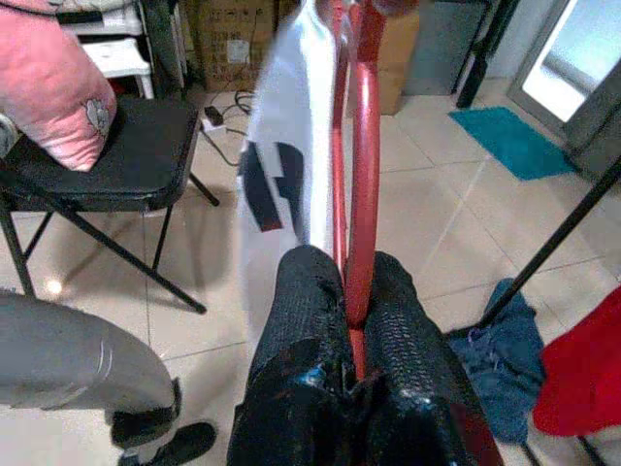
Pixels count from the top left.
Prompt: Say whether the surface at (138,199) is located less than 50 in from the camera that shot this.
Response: yes

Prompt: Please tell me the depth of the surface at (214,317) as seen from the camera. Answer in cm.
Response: 102.2 cm

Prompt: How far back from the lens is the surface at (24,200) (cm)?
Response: 77.4 cm

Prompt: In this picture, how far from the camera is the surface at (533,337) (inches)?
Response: 39.9 in

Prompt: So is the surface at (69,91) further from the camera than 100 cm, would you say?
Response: no

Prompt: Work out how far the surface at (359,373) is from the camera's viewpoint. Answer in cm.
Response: 6.6 cm

